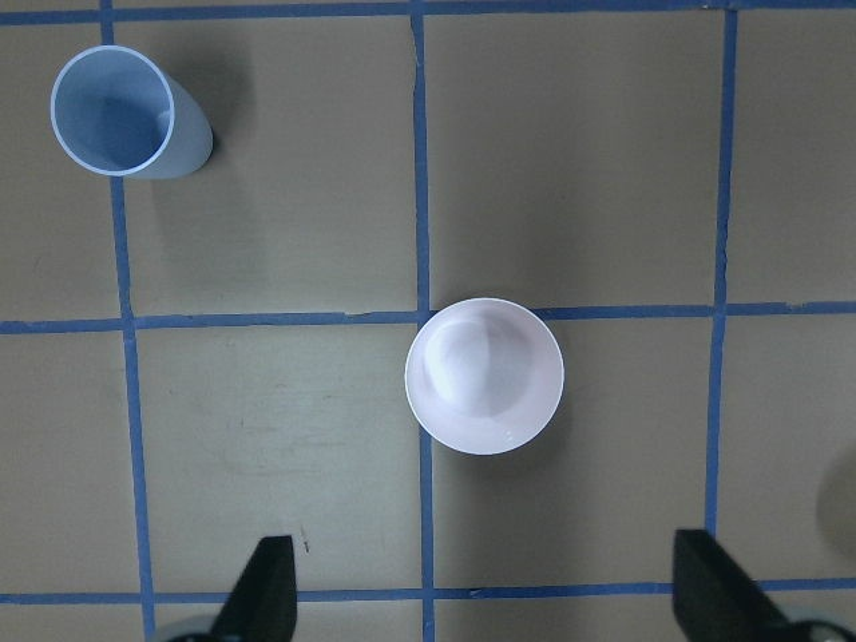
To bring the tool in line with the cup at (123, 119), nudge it left.
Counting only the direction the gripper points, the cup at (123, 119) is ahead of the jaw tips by thirty-two centimetres.
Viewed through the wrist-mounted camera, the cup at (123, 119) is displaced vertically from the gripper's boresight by seventeen centimetres up.
